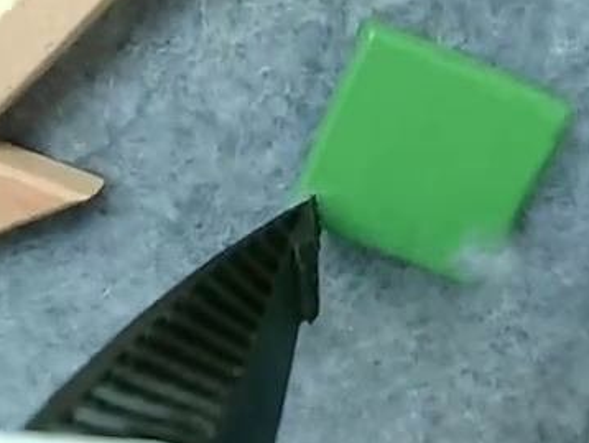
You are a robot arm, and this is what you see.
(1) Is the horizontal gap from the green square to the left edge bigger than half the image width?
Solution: yes
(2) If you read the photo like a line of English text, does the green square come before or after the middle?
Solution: after
